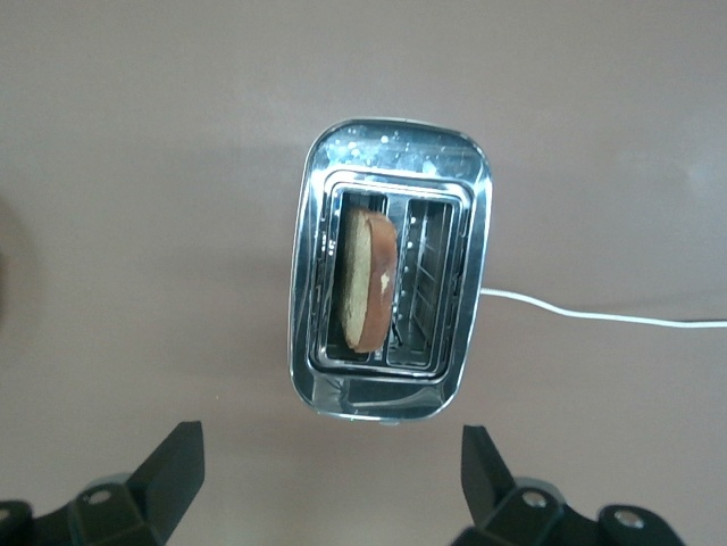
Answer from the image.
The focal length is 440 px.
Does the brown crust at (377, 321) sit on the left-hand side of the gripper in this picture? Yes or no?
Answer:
no
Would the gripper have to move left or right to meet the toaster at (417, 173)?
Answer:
right
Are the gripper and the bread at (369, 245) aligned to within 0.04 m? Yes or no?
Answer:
no
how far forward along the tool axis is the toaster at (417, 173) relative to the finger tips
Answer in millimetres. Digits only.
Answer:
193
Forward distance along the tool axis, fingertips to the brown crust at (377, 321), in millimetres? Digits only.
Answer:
150
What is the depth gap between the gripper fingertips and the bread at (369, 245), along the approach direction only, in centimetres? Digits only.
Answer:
15.4
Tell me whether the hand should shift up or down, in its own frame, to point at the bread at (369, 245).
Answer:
up
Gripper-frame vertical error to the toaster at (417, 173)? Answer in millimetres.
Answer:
117 up
